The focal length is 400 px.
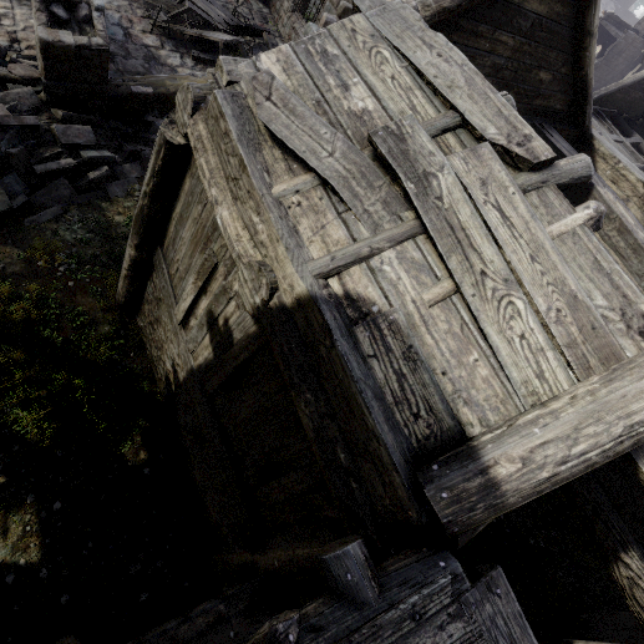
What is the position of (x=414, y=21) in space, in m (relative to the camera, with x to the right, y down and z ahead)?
(0.98, -3.22, 4.14)

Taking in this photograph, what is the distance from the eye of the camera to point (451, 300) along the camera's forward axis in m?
3.24

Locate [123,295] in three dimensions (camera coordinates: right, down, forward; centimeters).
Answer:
(-387, -53, 756)

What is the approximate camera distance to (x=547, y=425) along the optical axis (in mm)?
2627

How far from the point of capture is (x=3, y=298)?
708 cm

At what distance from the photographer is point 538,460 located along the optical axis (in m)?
2.55

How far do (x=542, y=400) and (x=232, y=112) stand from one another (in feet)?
12.4

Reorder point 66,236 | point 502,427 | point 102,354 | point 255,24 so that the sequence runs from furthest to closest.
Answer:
point 255,24
point 66,236
point 102,354
point 502,427

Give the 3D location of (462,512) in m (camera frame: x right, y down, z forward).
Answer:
(0.85, 1.15, 2.53)

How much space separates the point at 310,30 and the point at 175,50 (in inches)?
223

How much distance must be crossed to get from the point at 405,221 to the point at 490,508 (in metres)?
2.24

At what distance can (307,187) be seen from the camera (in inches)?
144

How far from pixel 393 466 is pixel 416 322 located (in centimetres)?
109

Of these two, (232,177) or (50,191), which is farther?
(50,191)

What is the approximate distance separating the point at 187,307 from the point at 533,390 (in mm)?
4105

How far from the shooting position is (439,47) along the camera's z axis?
397 centimetres

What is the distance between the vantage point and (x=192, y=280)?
504 cm

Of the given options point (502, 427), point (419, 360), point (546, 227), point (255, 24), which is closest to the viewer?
point (502, 427)

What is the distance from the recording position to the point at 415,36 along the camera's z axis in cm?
407

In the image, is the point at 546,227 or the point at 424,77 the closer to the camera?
the point at 546,227

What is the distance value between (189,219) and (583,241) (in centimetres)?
428

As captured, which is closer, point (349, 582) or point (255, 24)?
point (349, 582)

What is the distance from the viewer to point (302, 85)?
13.4 feet
